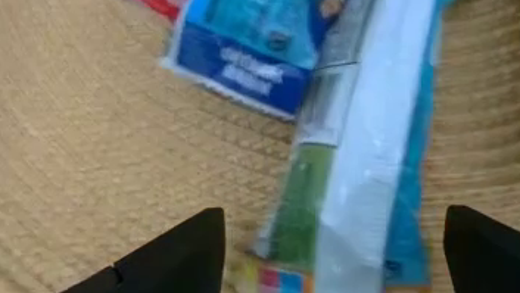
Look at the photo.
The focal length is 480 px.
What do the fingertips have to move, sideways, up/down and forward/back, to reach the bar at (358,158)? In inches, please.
Right: 0.1 inches / up: 0.8 inches / back: 0.1 inches
